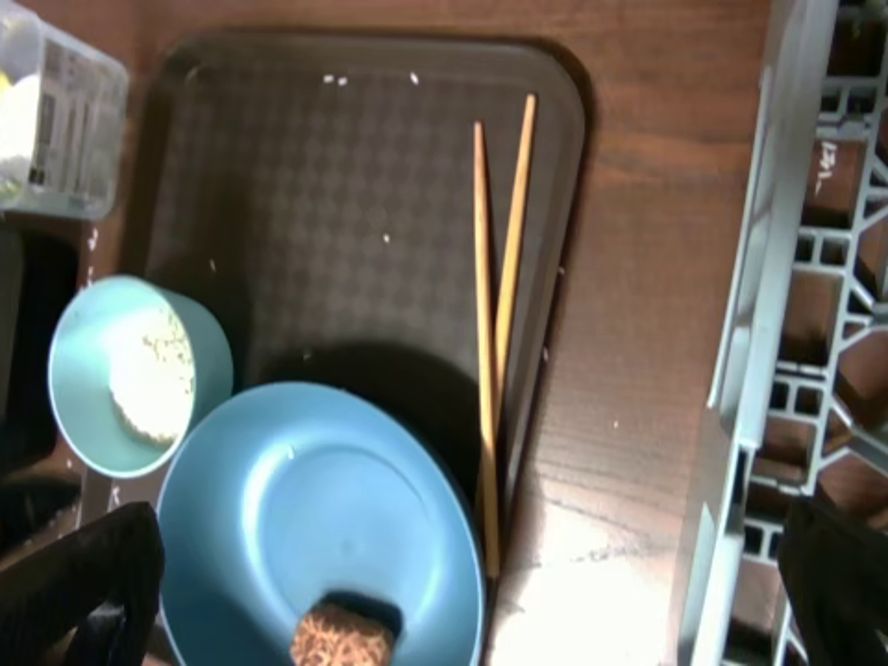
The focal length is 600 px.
whats the distance to the blue plate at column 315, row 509 from the gripper fingers
Use centimetres. Digits only.
=> 29.4
Tell me the sideways offset of the light-blue cup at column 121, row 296 relative to the end effector. Use centimetres.
=> left 22.3
Teleop check — nudging the hand 20 centimeters forward, would it still be short of the light-blue cup?
=> yes
